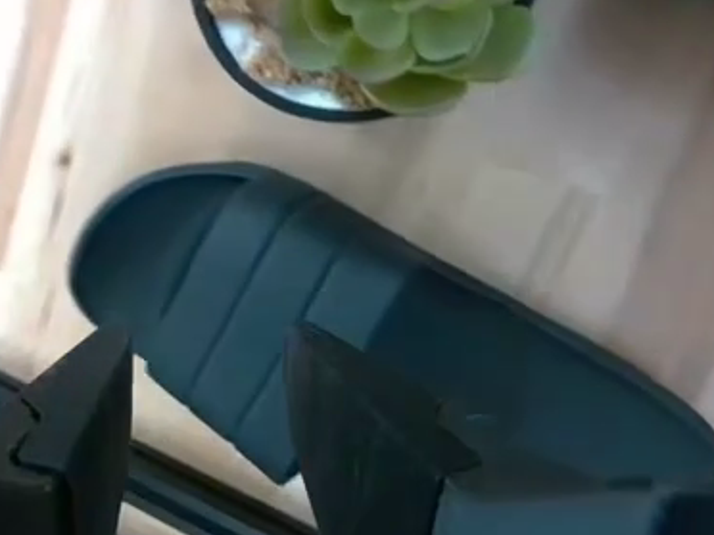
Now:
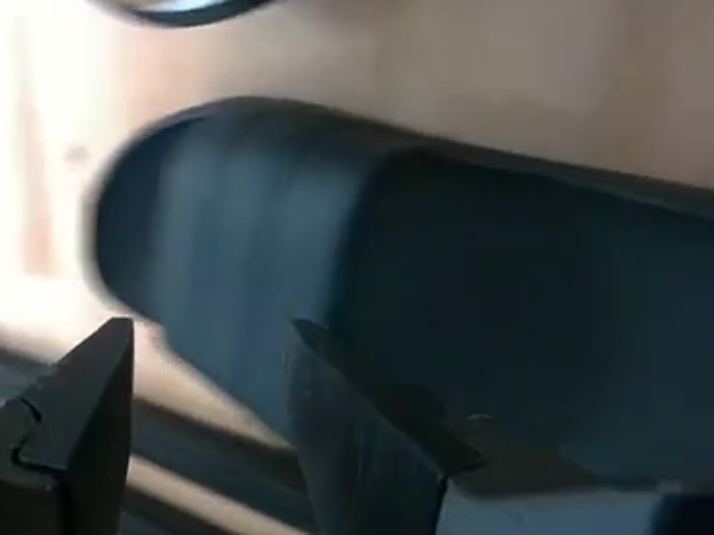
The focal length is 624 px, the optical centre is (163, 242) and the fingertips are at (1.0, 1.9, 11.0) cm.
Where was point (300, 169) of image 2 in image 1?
[341, 254]
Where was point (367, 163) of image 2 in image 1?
[403, 272]
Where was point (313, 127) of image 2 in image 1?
[348, 222]
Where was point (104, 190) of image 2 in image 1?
[113, 210]
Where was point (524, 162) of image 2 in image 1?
[486, 289]
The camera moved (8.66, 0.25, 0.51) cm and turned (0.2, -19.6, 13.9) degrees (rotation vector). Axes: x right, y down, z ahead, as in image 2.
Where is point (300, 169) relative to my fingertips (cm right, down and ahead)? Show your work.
Match in image 1: (341, 254)
Lens distortion: small
With the camera's turn undone = (341, 254) rotated by (-0.2, 19.6, -13.9) degrees = (603, 178)
Shift in x = 603 − 300 = 303 px
Pixels from centre = 603 − 163 = 440 px
Depth = (focal length × move right − pixels from centre × move ahead) / shift = (624 × 8.66 − 440 × 0.51) / 303 = (5403.84 − 224.4) / 303 = 5179.44 / 303 = 17.1 cm
Right of the camera = (x − centre x) × depth / focal length = (300 − 163) × 17.1 / 624 = 3.8 cm
Down from the camera = (y − centre y) × depth / focal length = (169 − 242) × 17.1 / 624 = -2.0 cm
Offset = (right, down, depth) − fingertips = (3.8, -2.0, 17.1) − (1.0, 1.9, 11.0) = (2.8, -3.9, 6.1) cm
Is that point where the fingertips would close? no
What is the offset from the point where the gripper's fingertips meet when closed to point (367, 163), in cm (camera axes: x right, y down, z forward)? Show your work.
Match in image 1: (403, 272)
Lens distortion: small
With the camera's turn undone = (403, 272) rotated by (-0.2, 19.6, -13.9) degrees = (697, 179)
Shift in x = 697 − 367 = 330 px
Pixels from centre = 697 − 163 = 534 px
Depth = (focal length × move right − pixels from centre × move ahead) / shift = (624 × 8.66 − 534 × 0.51) / 330 = (5403.84 − 272.34) / 330 = 5131.5 / 330 = 15.6 cm
Right of the camera = (x − centre x) × depth / focal length = (367 − 163) × 15.6 / 624 = 5.1 cm
Down from the camera = (y − centre y) × depth / focal length = (163 − 242) × 15.6 / 624 = -2.0 cm
Offset = (right, down, depth) − fingertips = (5.1, -2.0, 15.6) − (1.0, 1.9, 11.0) = (4.1, -3.9, 4.6) cm
Is that point where the fingertips would close? no
